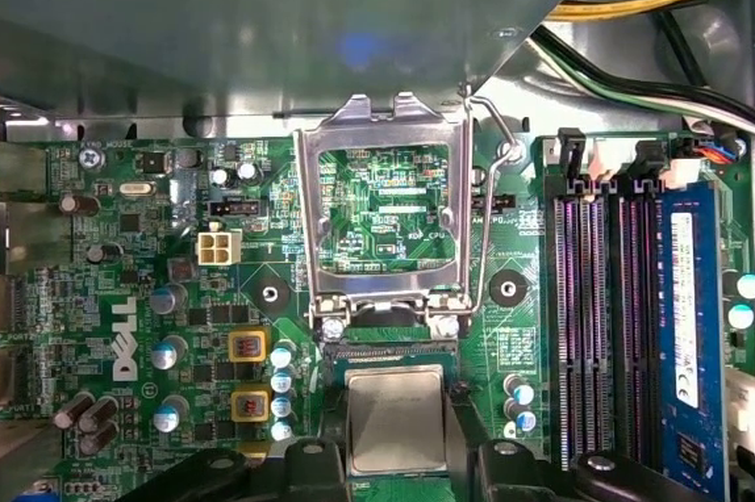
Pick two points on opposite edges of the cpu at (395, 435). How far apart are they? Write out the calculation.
Real span ≈ 3.1 cm
Edge pixels: (393, 368), (397, 472)
Span in pixels = √((397 - 393)² + (472 - 368)²) = 104 px
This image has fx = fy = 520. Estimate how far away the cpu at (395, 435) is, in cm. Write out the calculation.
Distance from the camera = focal length × real span / span in pixels = 520 × 3.1 / 104 = 15.5 cm
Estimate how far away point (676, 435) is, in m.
0.149
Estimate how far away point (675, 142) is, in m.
0.165
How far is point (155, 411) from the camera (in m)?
0.162
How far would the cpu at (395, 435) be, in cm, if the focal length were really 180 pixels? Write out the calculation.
Distance from the camera = focal length × real span / span in pixels = 180 × 3.1 / 104 = 5.4 cm
